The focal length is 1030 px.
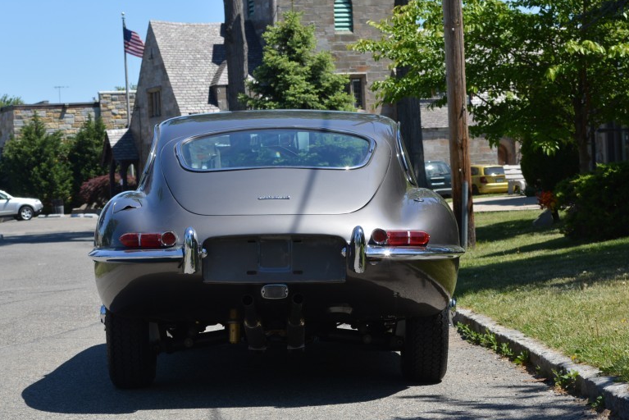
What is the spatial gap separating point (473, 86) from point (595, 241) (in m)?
4.43

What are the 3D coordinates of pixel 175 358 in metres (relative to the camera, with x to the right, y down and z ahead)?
(-1.06, 1.12, 7.83)

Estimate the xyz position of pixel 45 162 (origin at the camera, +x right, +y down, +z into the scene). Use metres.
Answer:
(-13.67, -2.40, 52.14)

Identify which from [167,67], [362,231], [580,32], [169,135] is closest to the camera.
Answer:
[362,231]

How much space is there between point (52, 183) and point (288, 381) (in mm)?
47267

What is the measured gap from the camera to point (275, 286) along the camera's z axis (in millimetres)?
5669

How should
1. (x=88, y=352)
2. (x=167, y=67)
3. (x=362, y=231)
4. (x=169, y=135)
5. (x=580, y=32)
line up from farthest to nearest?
(x=167, y=67)
(x=580, y=32)
(x=88, y=352)
(x=169, y=135)
(x=362, y=231)

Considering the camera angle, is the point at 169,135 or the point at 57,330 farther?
the point at 57,330

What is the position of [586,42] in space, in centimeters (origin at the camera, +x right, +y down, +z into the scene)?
(414, -255, 1587)

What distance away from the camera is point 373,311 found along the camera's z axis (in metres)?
5.91

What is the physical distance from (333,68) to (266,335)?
29022mm

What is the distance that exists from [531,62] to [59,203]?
38156 mm

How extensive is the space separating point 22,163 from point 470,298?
45379mm

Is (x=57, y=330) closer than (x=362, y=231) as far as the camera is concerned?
No

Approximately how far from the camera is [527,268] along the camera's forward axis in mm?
11838

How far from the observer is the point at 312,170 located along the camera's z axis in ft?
20.3

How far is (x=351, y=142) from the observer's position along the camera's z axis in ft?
21.6

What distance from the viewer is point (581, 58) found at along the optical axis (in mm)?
16936

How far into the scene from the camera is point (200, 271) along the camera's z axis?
5677mm

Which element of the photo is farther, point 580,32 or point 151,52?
point 151,52

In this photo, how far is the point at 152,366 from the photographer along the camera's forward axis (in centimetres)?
645

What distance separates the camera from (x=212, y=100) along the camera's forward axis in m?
46.8

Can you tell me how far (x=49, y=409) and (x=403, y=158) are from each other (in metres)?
2.74
